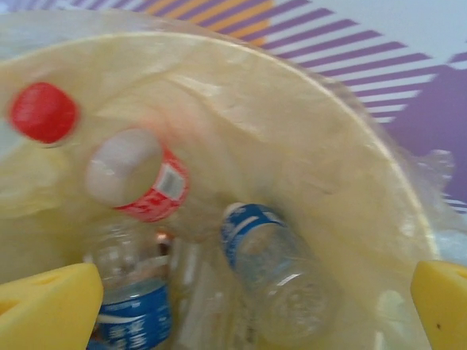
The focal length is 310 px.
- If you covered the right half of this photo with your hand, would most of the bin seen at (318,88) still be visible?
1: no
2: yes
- 1: no
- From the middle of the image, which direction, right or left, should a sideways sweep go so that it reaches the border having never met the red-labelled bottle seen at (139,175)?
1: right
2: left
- 1: right
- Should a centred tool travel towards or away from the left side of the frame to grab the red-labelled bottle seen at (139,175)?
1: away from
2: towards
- 2: towards
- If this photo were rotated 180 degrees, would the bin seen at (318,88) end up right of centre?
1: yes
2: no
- 2: no
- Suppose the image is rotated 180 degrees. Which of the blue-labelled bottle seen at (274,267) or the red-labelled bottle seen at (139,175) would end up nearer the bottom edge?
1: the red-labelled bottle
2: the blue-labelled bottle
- 1: the red-labelled bottle
